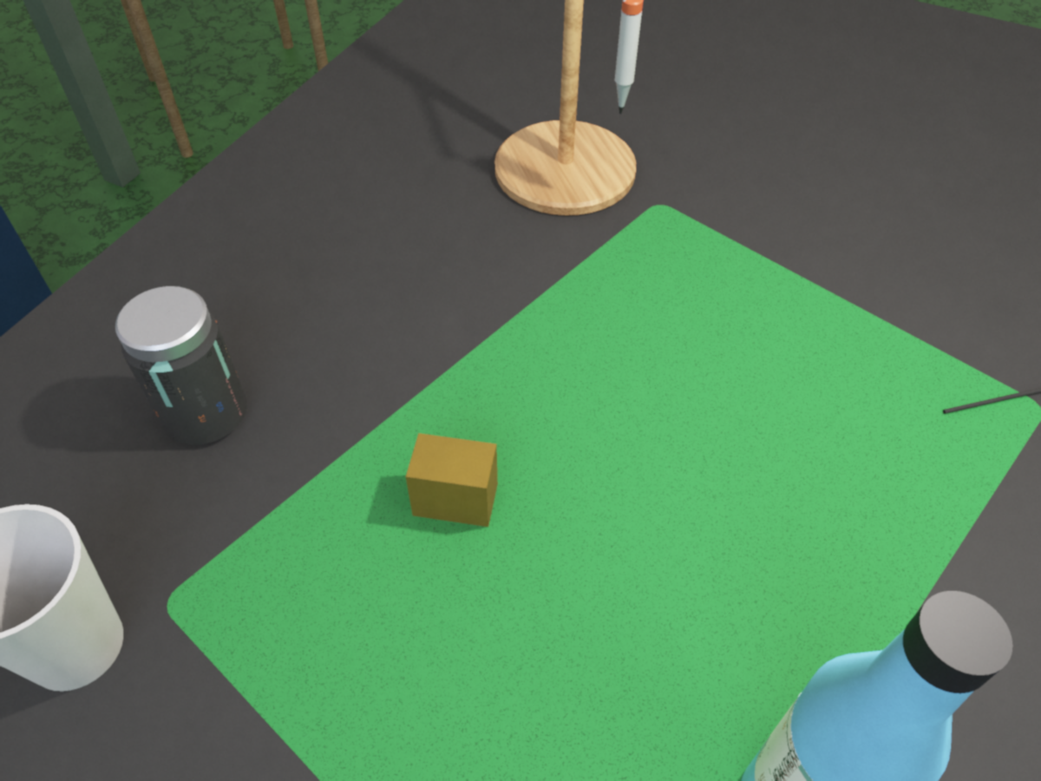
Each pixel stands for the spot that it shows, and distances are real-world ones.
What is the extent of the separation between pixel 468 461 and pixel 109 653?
241mm

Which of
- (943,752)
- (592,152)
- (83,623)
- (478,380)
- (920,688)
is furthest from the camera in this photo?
(592,152)

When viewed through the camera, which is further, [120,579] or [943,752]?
[120,579]

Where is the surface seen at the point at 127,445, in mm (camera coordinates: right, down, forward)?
(-282, 40, 622)

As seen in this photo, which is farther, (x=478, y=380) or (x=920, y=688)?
(x=478, y=380)

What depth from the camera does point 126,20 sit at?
257.8 cm

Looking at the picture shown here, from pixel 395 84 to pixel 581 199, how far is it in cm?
27.8

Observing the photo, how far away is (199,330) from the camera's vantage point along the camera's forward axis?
0.553m

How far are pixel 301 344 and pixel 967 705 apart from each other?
0.519 m

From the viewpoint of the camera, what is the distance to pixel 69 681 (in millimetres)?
500

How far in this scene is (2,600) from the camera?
50.0cm

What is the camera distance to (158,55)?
6.432ft

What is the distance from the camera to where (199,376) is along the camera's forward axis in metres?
0.569

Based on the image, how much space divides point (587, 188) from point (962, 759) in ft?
1.724

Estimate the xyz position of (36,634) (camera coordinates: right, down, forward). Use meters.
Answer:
(-0.247, 0.125, 0.442)

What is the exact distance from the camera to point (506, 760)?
1.599 ft

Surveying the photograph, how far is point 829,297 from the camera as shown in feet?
2.358
